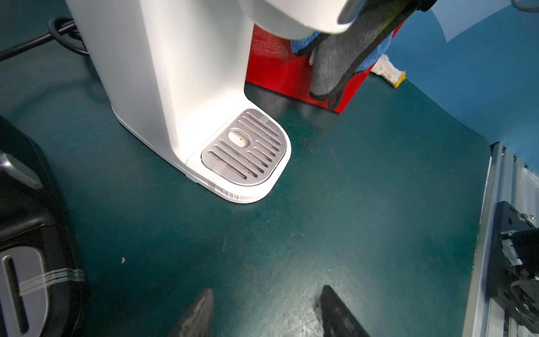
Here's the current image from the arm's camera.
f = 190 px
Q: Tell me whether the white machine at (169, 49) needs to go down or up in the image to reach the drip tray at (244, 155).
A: down
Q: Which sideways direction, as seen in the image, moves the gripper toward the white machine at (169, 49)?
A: left
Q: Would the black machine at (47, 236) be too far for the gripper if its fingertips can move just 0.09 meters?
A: yes
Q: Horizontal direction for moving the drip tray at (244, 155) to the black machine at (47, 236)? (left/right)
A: left
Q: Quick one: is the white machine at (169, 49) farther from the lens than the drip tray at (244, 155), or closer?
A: closer
